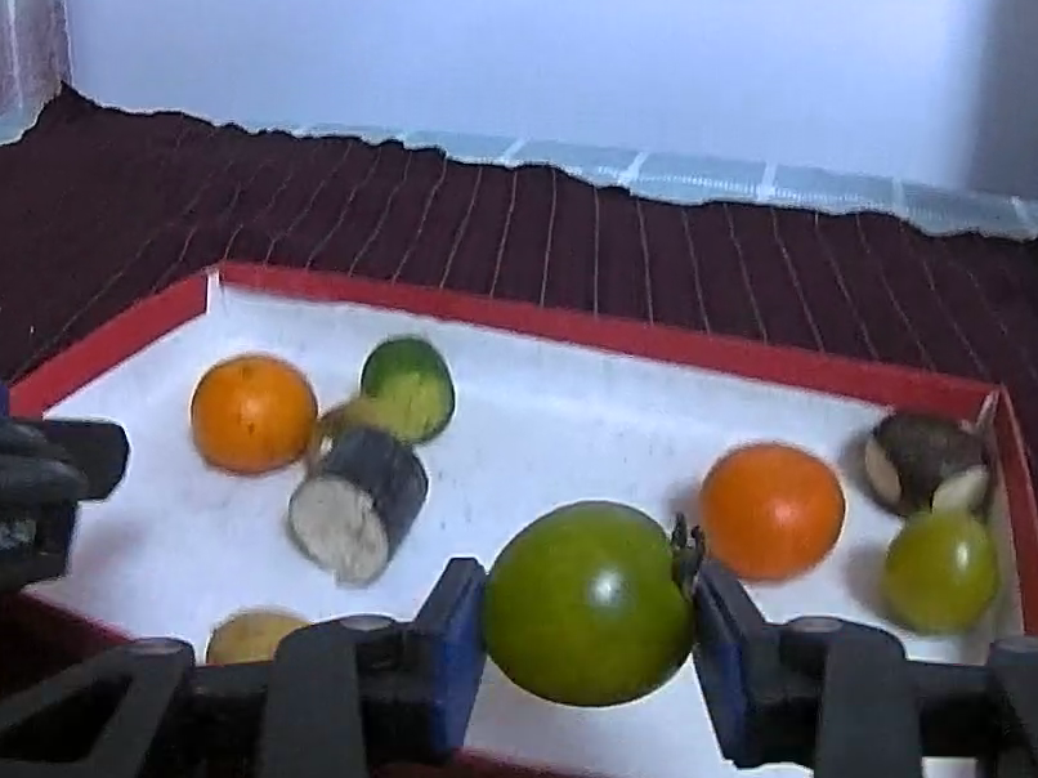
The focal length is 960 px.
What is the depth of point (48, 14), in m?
1.08
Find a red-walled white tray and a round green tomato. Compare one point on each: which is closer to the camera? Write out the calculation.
Red-walled white tray: at (1028, 523), depth ≈ 24.4 cm
Round green tomato: at (587, 620), depth ≈ 12.3 cm
Depths: 12.3 < 24.4
Closer: round green tomato
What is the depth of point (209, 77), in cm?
104.4
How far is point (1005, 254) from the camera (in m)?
0.51
